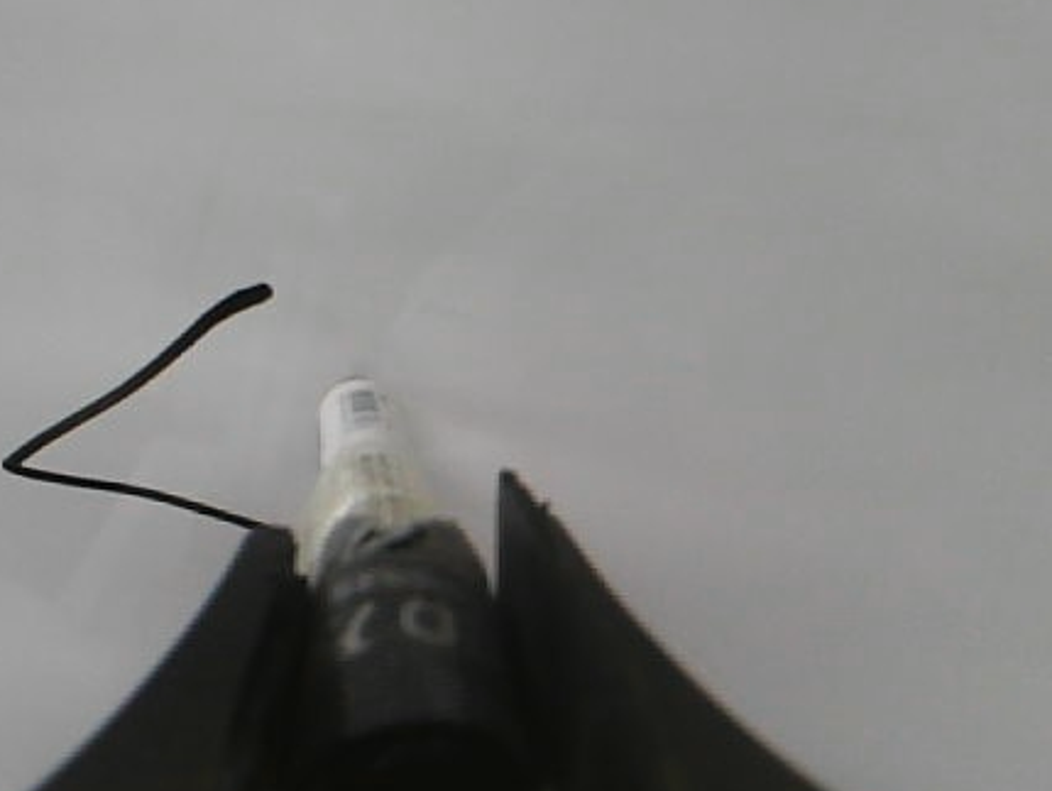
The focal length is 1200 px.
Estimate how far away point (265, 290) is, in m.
0.23
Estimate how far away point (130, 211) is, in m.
0.23
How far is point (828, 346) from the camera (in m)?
0.21
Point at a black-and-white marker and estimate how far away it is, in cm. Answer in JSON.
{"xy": [390, 667], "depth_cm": 9.2}
